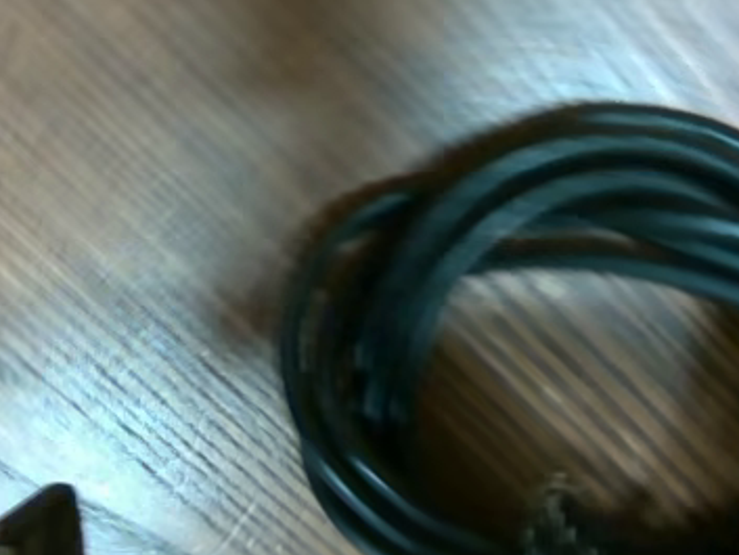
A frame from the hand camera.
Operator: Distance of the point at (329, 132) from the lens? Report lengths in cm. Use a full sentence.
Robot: Along the camera's viewing axis, the point at (329, 132) is 11.4 cm out.
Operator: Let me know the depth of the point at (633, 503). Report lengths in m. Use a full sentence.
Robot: The depth of the point at (633, 503) is 0.132 m.
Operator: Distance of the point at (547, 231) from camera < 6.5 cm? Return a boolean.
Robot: False
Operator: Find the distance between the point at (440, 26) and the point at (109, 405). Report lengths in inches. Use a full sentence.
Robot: The straight-line distance between the point at (440, 26) and the point at (109, 405) is 3.5 in.
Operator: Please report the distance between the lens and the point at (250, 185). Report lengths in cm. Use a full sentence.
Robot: Along the camera's viewing axis, the point at (250, 185) is 11.6 cm out.
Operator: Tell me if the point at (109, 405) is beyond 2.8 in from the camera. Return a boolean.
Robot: True
